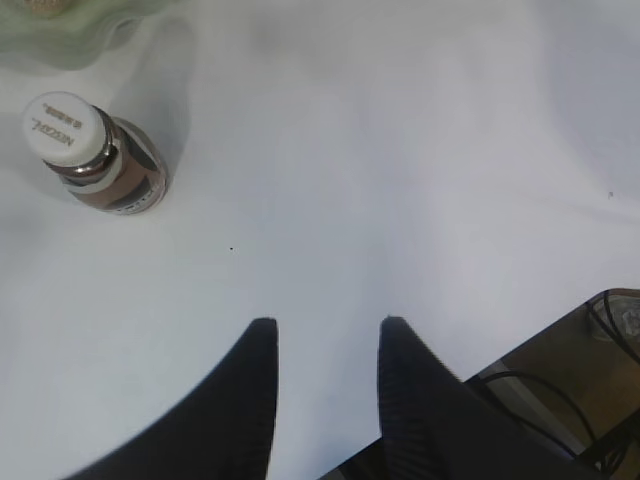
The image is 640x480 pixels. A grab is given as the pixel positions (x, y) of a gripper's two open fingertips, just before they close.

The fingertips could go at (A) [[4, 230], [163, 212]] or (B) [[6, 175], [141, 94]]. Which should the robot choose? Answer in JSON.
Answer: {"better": "B", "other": "misses"}

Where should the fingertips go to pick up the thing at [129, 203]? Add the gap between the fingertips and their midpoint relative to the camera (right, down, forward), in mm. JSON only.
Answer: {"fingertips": [[51, 197], [130, 105]], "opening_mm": 60, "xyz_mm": [-115, -36, 249]}

